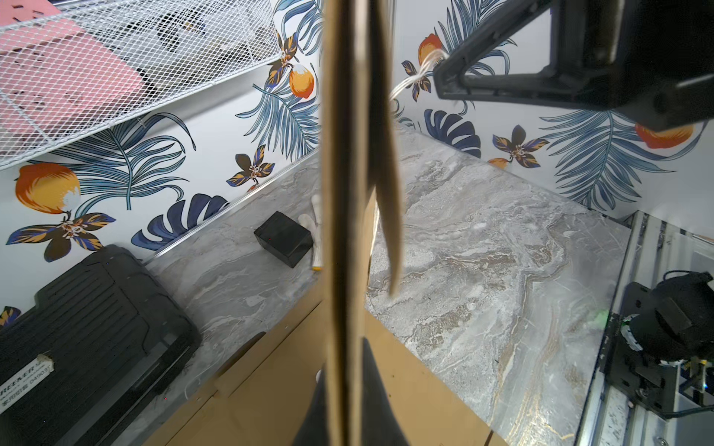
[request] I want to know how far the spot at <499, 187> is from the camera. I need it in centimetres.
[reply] ~63.7 centimetres
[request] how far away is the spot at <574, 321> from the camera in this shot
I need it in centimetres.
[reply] ~43.1 centimetres
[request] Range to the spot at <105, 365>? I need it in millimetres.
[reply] ~342 millimetres
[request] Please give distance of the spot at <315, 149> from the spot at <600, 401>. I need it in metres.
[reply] ~0.746 metres
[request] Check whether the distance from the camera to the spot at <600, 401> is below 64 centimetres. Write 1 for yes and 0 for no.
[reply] 1
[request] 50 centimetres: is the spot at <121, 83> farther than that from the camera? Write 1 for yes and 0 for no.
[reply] 0
